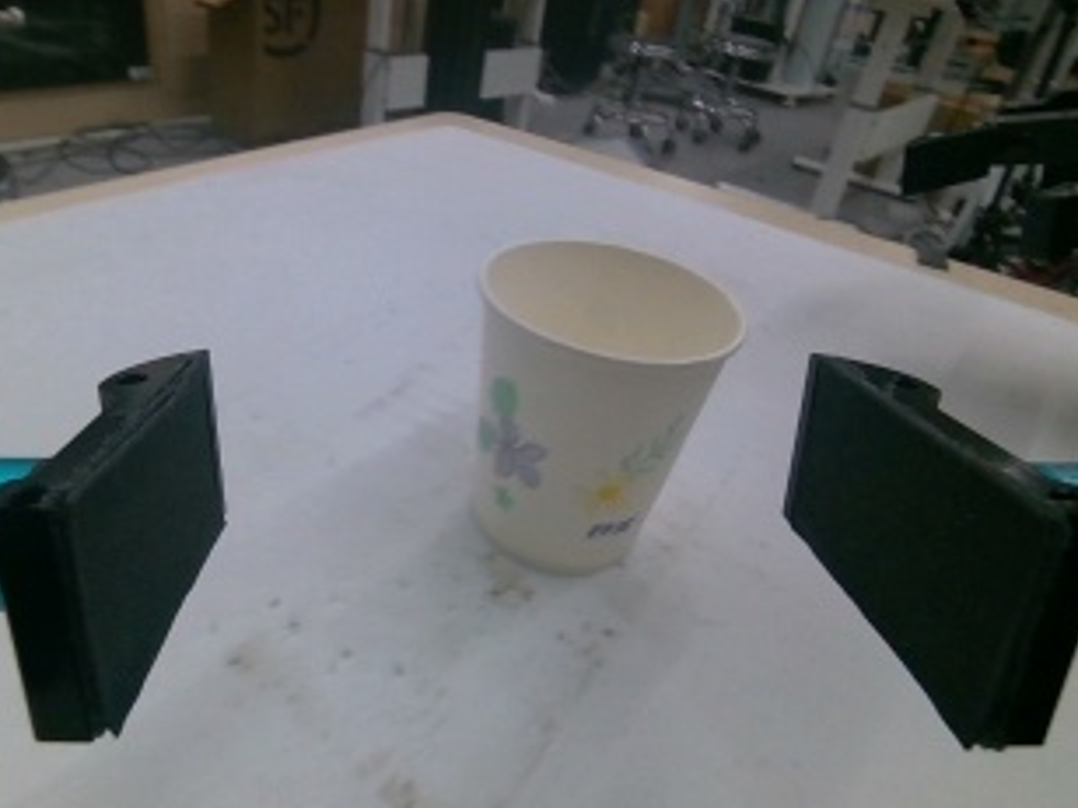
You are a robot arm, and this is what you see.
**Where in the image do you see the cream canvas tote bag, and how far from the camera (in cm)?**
I can't see the cream canvas tote bag here.

**Locate a paper cup with one point.**
<607, 404>

